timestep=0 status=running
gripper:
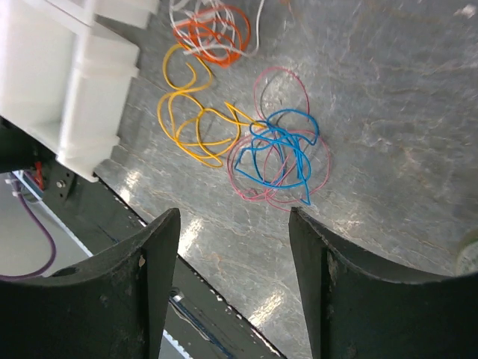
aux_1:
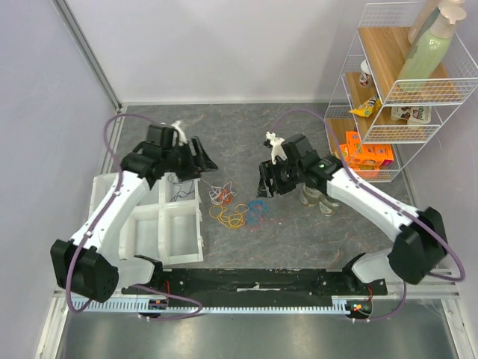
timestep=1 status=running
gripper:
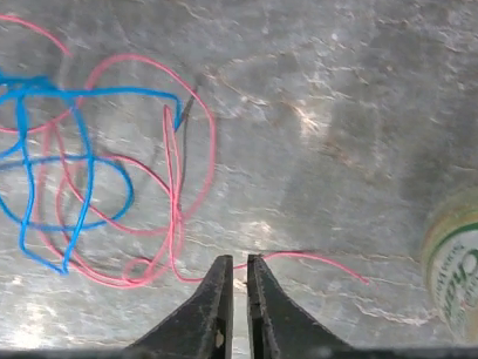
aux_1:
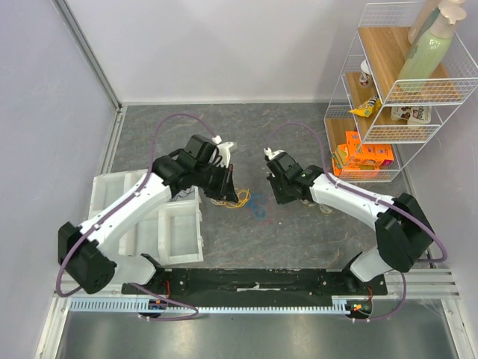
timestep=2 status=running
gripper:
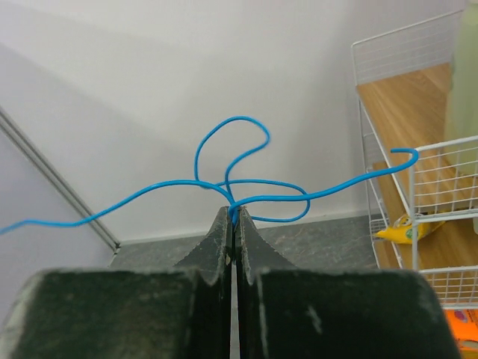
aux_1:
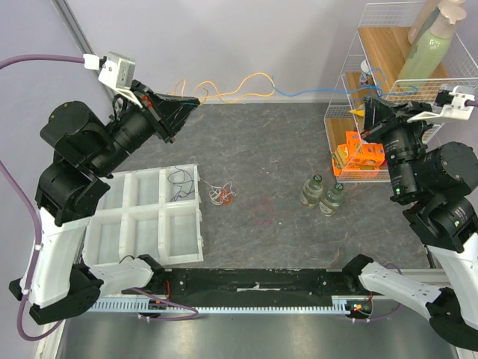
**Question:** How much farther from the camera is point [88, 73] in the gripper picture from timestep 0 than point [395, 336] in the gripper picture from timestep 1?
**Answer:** 1.8 in

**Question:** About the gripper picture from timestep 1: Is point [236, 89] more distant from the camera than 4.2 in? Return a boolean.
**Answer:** true

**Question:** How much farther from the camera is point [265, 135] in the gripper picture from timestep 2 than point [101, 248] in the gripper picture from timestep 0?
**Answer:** 12.1 in

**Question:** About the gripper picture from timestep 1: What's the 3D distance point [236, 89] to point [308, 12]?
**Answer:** 1.6 in

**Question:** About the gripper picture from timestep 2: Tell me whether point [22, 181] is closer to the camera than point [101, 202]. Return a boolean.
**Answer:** true

